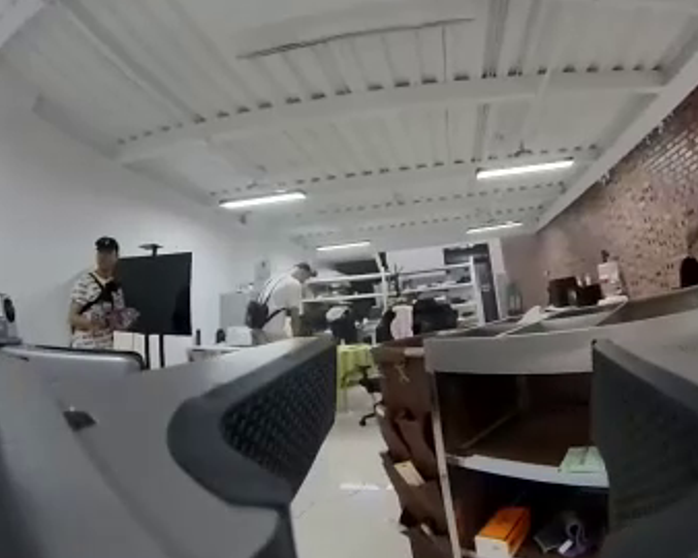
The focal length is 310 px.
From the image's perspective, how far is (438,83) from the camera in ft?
7.030

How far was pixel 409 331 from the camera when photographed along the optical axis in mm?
3041

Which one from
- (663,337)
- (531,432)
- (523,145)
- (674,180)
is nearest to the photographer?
(663,337)

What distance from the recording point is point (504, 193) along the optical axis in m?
4.227

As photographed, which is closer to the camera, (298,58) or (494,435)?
(494,435)

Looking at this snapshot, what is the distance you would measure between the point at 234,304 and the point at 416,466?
14.661 feet

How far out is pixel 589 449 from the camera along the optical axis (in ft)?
1.806

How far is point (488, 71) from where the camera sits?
1937 mm

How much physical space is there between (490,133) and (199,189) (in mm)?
4110

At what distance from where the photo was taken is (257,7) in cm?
123.2

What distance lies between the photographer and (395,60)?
6.379 feet

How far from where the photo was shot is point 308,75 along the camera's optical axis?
2177 millimetres

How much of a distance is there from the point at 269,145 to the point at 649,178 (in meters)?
4.201

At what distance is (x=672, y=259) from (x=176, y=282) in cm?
467.1

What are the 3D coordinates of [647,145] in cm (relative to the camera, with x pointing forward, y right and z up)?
(199.0, 298.8, 120.2)

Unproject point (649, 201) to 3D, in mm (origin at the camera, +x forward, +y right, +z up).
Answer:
(2186, 3071, 616)
